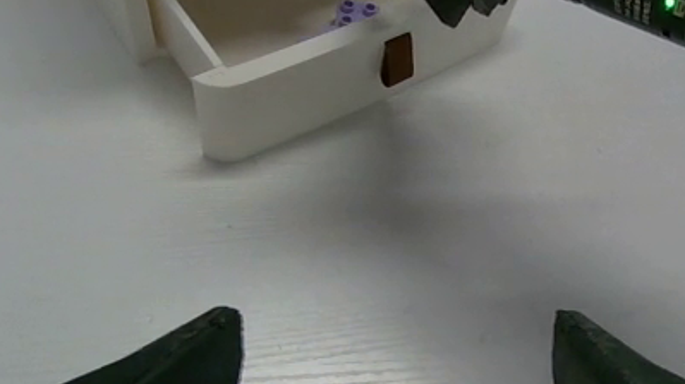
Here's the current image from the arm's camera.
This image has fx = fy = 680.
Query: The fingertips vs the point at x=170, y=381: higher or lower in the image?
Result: higher
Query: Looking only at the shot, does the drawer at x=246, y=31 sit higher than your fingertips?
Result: yes
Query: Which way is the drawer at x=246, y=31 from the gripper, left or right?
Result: left
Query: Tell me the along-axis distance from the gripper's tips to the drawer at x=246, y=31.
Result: 34.9 cm
